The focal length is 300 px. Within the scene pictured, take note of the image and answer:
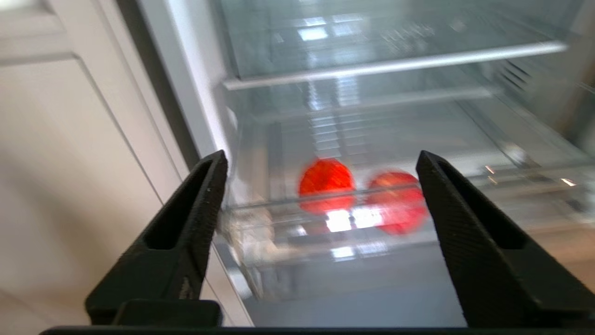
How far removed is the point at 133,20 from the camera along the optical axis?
0.328 m

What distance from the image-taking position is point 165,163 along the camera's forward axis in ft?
1.502

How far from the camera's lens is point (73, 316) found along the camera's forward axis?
2.411 feet

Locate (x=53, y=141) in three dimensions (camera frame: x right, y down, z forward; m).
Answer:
(-0.328, -0.034, 0.403)

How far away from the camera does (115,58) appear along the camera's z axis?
337mm

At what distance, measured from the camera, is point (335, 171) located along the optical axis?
1.262 ft

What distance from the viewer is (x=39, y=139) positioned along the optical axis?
0.400m

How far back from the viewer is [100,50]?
33.1 centimetres

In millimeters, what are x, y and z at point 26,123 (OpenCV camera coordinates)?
(-344, -54, 381)

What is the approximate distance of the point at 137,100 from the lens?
0.379 metres

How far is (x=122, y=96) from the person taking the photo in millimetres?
372
